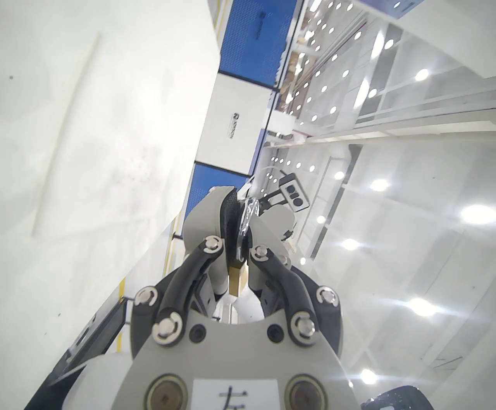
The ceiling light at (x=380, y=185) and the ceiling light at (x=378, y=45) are 3018 millimeters apart.
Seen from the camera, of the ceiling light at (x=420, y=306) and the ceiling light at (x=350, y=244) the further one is the ceiling light at (x=350, y=244).
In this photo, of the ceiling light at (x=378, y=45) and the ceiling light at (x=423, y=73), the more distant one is the ceiling light at (x=378, y=45).
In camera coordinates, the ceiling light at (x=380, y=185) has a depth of 3751 millimeters.
